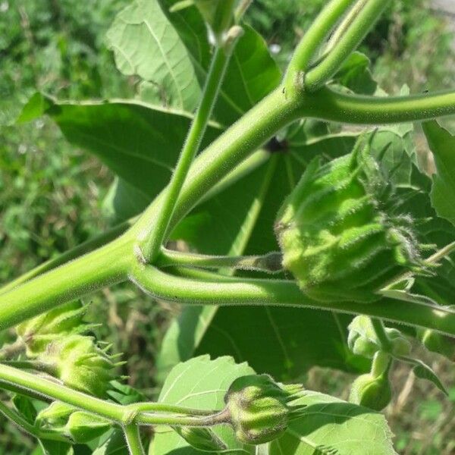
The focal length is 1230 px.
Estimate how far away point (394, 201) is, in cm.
16.5
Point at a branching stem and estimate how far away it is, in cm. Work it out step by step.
Location: (185, 159)
Endpoints: (145, 259), (235, 38)
Size in the image = √((235 - 145)² + (259 - 38)²) = 239 px
True size ≈ 3.2 cm
Depth = focal length × true size / size in the image = 1230 × 3.2 / 239 = 16.5 cm
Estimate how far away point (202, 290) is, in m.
0.168
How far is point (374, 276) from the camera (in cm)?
16.0
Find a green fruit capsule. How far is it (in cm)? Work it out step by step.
Location: (345, 230)
Endpoints: (333, 160), (357, 301)
Size in the image = √((357 - 333)² + (301 - 160)²) = 143 px
True size ≈ 1.9 cm
Depth = focal length × true size / size in the image = 1230 × 1.9 / 143 = 16.3 cm
